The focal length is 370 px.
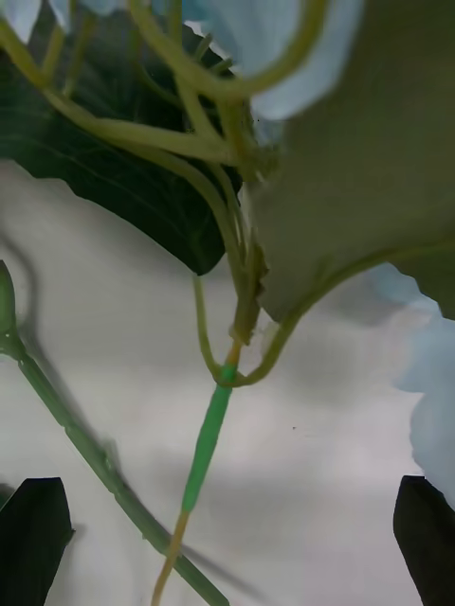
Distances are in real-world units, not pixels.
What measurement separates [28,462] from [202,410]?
78mm

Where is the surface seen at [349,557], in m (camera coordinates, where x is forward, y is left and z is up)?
(0.144, -0.049, -0.099)

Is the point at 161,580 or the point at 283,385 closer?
the point at 283,385

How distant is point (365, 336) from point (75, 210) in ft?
0.339

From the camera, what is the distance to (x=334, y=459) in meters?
0.134

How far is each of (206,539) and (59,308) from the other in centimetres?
10.9

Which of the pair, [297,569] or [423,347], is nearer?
[423,347]

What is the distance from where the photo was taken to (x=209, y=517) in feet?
0.482

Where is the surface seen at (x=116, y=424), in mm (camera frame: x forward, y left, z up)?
(141, 40, -46)

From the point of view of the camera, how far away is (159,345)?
0.130 metres

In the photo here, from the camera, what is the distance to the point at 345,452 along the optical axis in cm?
13.2

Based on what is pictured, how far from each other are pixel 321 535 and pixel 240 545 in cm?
3.3

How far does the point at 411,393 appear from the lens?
12.4cm

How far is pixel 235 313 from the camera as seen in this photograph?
0.123 m

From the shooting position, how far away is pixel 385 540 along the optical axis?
0.459 feet

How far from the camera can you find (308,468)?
0.446ft

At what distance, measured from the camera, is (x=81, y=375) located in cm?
13.7

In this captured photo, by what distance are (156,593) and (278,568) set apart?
0.183ft

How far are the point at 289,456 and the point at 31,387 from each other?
0.328ft

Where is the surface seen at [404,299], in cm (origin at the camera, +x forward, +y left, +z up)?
(11.6, -5.7, 0.1)
